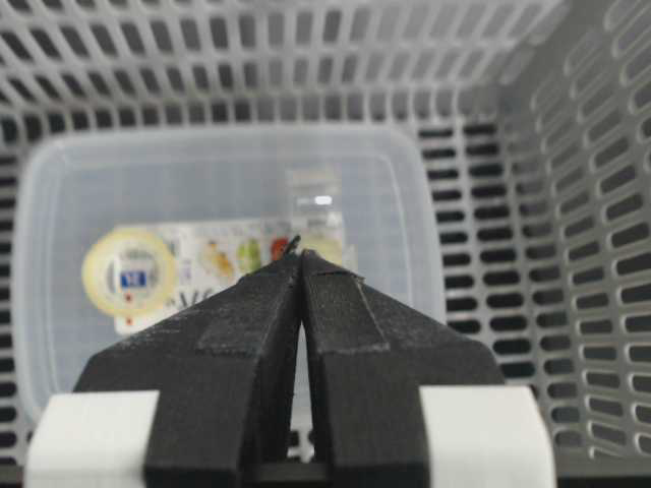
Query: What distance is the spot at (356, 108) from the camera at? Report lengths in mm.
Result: around 432 millimetres
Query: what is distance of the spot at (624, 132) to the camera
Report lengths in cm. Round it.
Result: around 34 centimetres
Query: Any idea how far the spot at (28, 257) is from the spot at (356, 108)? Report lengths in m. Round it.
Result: around 0.23 metres
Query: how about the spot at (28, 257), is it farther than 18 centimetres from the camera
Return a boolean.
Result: true
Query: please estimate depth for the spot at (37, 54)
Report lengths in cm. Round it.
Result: around 35 centimetres
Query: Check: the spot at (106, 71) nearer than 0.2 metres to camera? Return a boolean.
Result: false
